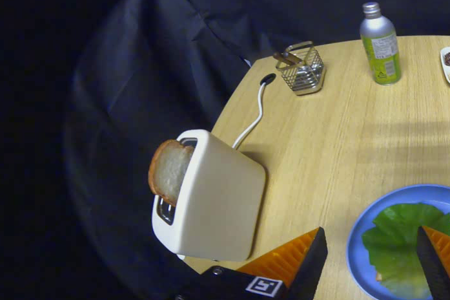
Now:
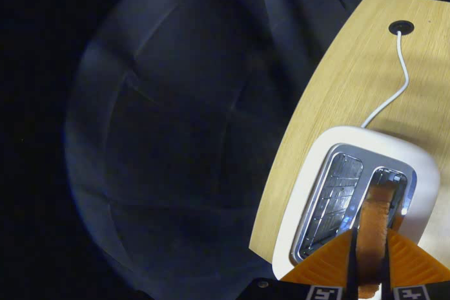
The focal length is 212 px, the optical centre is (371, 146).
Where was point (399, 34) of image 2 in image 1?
[263, 85]
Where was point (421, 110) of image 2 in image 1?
[266, 132]
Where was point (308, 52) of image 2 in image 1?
hidden
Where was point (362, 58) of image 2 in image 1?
[240, 108]
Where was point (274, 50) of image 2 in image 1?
[203, 115]
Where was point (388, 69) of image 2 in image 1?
[252, 111]
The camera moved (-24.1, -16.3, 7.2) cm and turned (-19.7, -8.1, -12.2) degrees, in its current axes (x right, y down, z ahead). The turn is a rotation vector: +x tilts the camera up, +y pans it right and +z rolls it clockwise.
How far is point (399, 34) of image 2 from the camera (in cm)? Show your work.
Same point in image 1: (263, 85)
Lens distortion: too large to triangulate
Depth ≈ 40.8 cm
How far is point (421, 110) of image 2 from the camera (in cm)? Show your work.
Same point in image 1: (266, 132)
Lens distortion: too large to triangulate
Depth ≈ 36.3 cm
